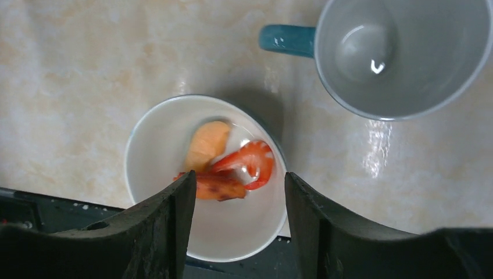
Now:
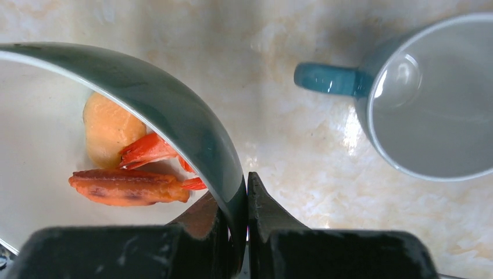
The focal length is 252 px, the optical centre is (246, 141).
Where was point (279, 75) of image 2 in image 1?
[261, 57]
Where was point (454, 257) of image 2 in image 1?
hidden
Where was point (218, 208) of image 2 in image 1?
on the gripper
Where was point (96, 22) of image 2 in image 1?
[103, 24]
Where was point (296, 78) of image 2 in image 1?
[261, 42]
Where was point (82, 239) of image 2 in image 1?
on the gripper
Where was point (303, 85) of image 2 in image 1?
[266, 47]
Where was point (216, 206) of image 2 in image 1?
on the gripper
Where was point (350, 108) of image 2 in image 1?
hidden
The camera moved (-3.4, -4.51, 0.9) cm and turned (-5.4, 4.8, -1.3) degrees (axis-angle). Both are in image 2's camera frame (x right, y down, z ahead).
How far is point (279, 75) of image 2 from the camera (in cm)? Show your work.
Same point in image 1: (261, 57)
Lens distortion: small
Corrected for the turn = (261, 57) rotated by (5.4, -4.8, 1.3) degrees = (242, 30)
Parallax in y = 30 - 75 = -45 px
Pixels from centre = 30 - 141 = -111 px
Depth = (focal length × move down - pixels from centre × move ahead) / parallax = (252 × (-4.51) - (-111) × 0.9) / (-45) = (-1136.52 - (-99.9)) / (-45) = -1036.62 / (-45) = 23.0 cm
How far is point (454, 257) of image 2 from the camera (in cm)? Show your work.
Same point in image 1: hidden, so can't triangulate
Depth by eye ≈ 26.3 cm
